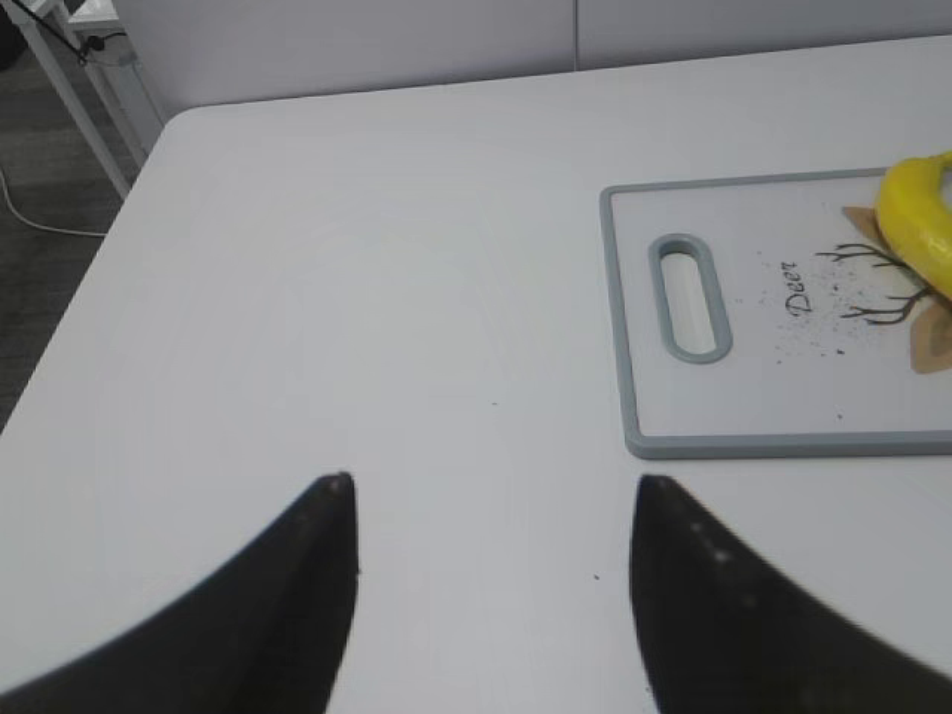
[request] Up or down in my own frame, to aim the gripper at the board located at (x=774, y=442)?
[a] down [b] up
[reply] a
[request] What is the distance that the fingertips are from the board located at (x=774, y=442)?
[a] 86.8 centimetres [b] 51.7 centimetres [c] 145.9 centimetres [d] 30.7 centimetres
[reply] d
